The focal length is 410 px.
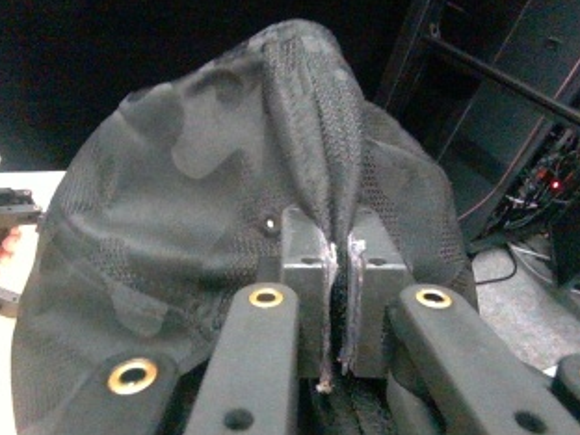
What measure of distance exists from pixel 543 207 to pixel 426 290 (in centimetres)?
204.8

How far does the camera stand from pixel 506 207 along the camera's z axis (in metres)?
1.664

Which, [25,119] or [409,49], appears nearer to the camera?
[25,119]

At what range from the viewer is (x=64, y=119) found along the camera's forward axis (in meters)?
1.065

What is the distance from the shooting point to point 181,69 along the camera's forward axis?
3.619 feet

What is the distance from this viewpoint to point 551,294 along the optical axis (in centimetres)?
170.3

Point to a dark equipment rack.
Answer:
[562, 134]

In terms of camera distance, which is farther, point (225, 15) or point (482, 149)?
point (482, 149)

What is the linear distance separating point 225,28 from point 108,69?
32.2cm

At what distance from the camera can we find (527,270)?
178.7cm

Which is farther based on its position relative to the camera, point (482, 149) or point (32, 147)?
point (482, 149)

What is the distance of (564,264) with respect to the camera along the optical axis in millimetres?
1583

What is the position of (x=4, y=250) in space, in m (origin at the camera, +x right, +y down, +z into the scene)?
(-0.279, 0.032, 0.390)

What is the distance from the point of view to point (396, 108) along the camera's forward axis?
4.997 feet

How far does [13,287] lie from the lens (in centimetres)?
45.4

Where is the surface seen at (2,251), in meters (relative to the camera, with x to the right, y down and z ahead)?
(-0.283, 0.034, 0.392)

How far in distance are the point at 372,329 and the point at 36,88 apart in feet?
3.765

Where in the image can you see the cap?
(199, 237)

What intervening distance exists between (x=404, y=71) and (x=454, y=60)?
0.724 ft
